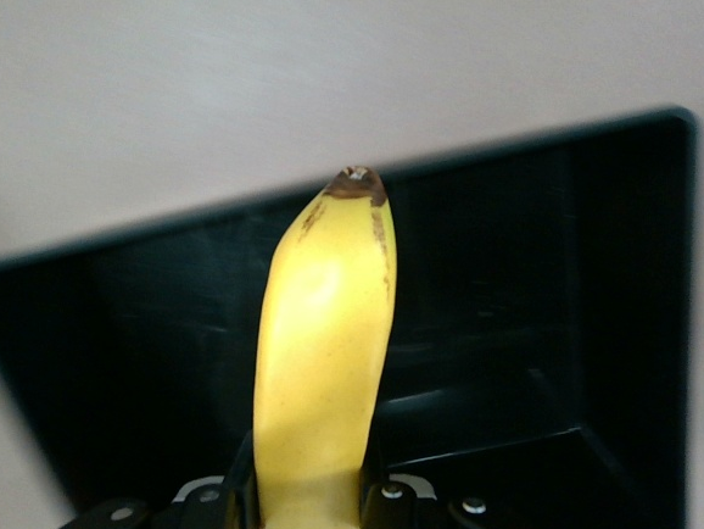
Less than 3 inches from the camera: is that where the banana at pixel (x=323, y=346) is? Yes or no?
no
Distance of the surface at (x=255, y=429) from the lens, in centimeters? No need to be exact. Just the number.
13
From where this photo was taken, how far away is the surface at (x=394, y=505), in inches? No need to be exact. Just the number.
4
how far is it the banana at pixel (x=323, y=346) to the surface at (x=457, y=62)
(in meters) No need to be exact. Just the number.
0.21
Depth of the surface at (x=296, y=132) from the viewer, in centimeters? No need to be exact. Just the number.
28
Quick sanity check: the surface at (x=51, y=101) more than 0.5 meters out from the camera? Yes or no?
no
